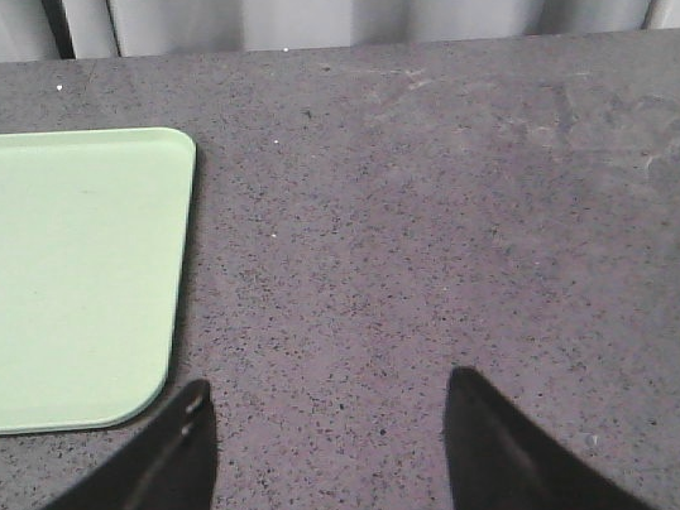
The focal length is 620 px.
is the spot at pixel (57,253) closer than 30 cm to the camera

no

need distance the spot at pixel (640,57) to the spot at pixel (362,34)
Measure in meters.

Around 0.266 m.

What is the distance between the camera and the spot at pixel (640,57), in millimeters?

Depth: 600 mm.

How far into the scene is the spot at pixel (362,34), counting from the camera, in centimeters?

62.8 cm.

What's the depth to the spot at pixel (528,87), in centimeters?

Approximately 56.9 cm.

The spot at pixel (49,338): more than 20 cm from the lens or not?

yes

